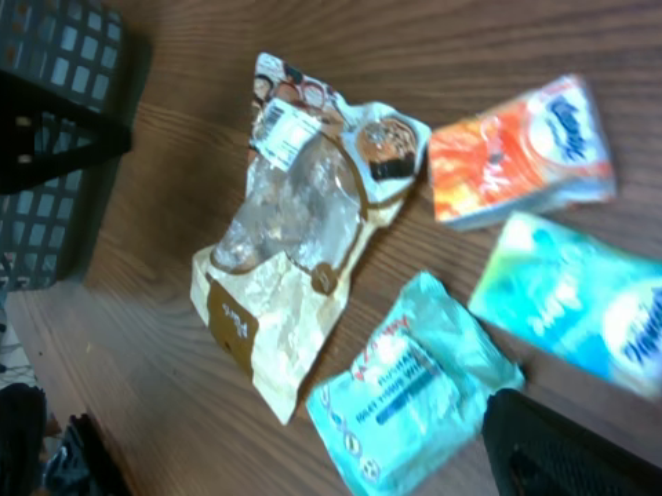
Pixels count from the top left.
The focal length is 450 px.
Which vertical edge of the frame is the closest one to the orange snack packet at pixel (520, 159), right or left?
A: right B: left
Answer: A
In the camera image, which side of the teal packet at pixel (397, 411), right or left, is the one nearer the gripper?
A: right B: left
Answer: B
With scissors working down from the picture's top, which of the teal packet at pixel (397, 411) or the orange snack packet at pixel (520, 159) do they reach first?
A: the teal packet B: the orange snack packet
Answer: B
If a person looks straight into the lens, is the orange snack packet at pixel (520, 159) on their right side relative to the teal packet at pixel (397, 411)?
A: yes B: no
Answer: B
